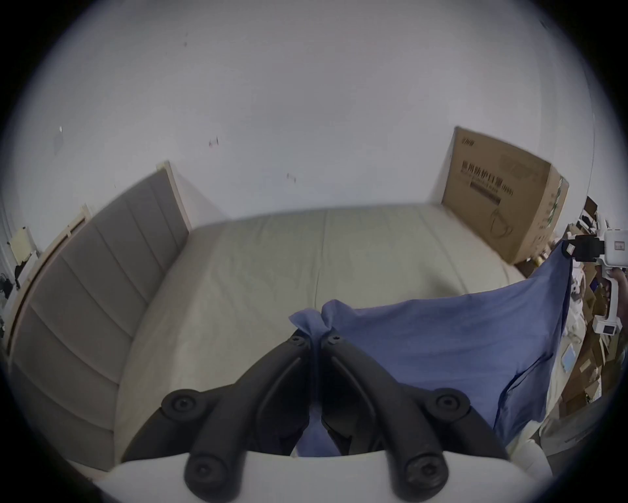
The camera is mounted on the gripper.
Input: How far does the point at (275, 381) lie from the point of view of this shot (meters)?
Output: 0.061m
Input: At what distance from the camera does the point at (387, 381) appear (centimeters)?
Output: 5.8cm
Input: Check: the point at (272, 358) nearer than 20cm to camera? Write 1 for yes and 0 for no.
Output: 1
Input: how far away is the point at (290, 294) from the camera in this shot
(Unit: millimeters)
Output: 515mm
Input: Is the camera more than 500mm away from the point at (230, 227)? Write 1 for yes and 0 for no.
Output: 1
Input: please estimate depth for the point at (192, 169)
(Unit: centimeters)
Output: 71.5cm
